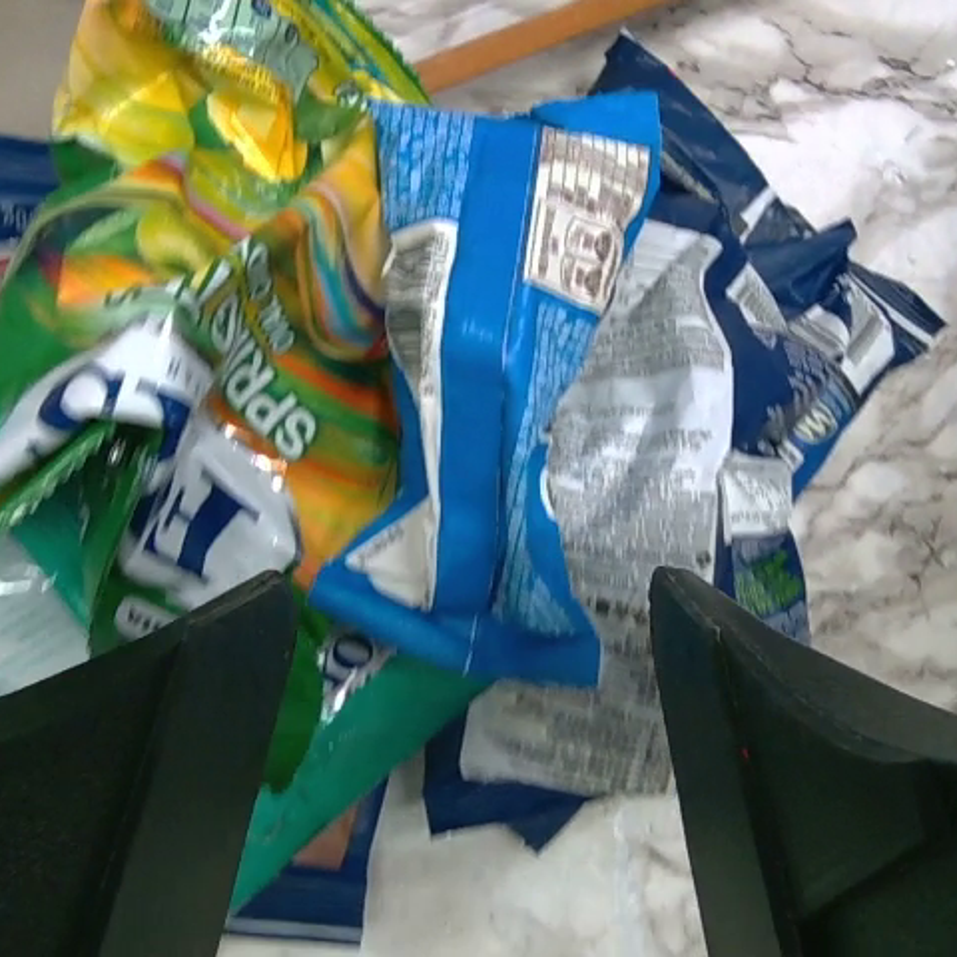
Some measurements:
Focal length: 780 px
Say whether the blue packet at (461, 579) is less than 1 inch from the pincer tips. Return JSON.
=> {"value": true}
